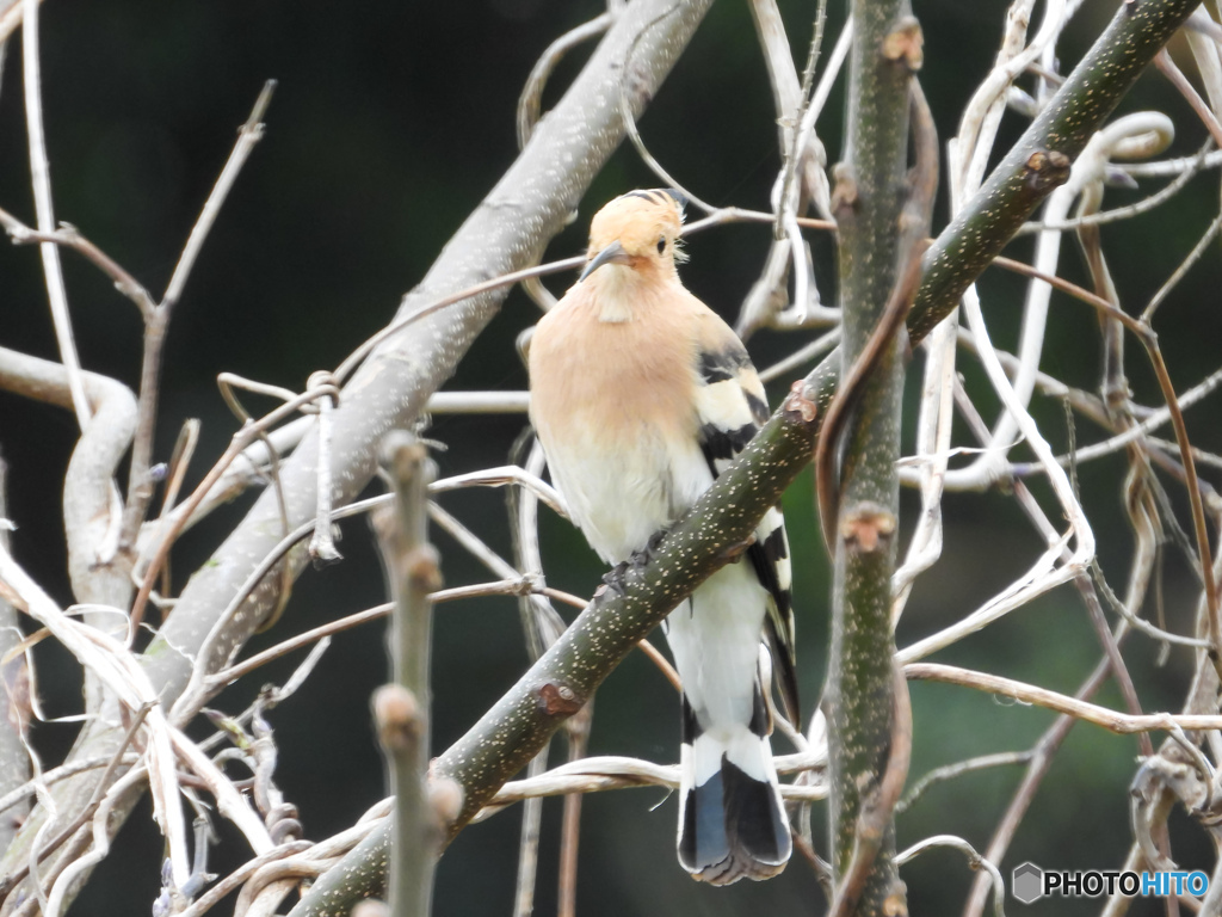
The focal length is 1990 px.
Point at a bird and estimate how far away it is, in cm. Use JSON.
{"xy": [641, 477], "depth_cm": 66.7}
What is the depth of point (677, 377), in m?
0.67
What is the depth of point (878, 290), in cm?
39.6
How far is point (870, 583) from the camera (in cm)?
39.3
